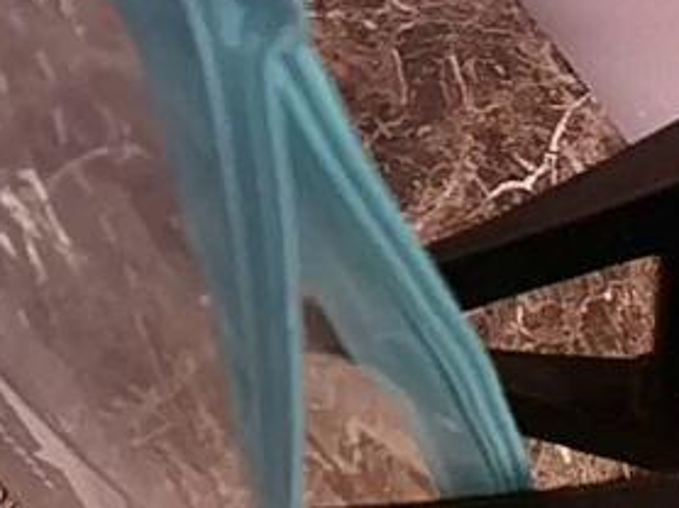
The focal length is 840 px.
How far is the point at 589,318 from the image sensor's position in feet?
1.55

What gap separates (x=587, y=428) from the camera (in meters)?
0.14

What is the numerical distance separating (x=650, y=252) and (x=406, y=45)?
1.280ft

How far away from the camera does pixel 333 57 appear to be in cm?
43.9

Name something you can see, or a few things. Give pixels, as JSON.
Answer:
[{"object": "zipper", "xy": [235, 76]}]

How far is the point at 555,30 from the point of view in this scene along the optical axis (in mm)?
662

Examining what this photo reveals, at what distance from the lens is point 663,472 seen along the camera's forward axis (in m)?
0.14

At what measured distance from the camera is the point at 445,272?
12.8 cm

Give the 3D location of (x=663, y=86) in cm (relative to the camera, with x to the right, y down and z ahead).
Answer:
(26.1, -13.0, 63.0)

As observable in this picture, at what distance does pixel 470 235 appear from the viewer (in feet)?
0.43

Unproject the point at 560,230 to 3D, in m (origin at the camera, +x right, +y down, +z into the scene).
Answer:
(0.032, -0.003, 0.120)

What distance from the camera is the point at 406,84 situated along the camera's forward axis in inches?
18.49
